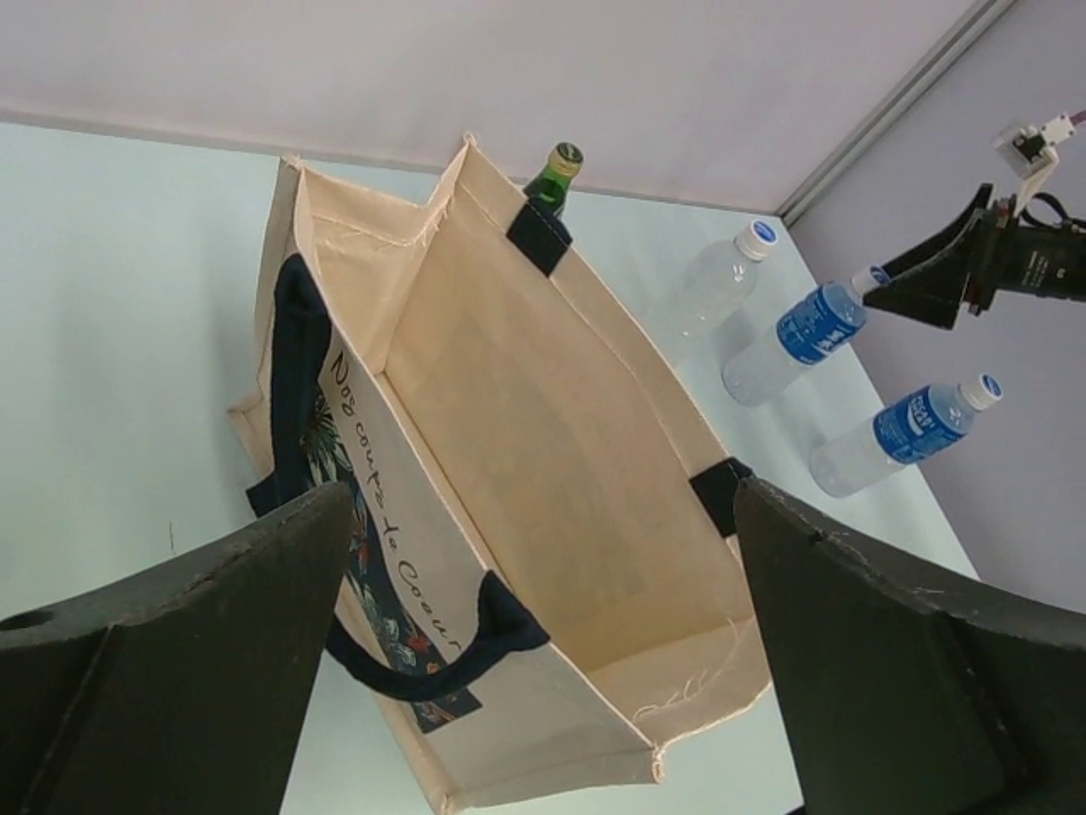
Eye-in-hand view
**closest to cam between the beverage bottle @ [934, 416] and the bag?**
bag

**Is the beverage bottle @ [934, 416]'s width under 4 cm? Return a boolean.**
False

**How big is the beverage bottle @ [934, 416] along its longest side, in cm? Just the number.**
21

